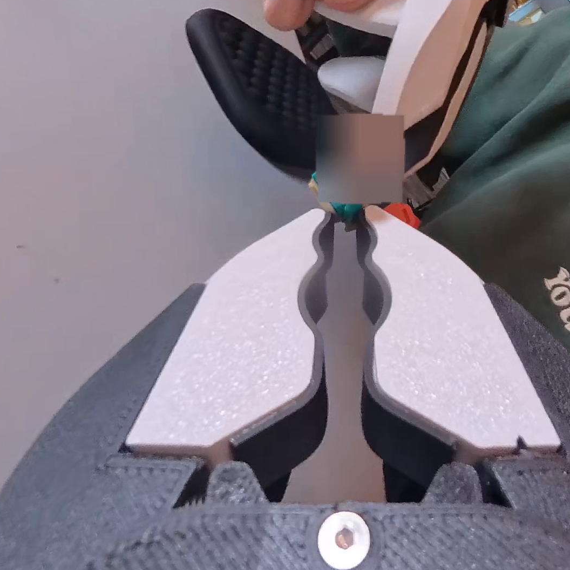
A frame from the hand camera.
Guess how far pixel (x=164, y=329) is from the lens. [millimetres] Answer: 89 mm
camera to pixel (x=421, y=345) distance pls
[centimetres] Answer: 7.9 cm
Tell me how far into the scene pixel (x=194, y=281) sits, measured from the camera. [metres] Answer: 0.200 m
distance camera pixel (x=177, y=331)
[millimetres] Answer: 88 mm
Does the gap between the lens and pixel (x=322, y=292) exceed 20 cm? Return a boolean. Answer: false
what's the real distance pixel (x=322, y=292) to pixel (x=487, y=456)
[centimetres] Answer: 5.3 cm
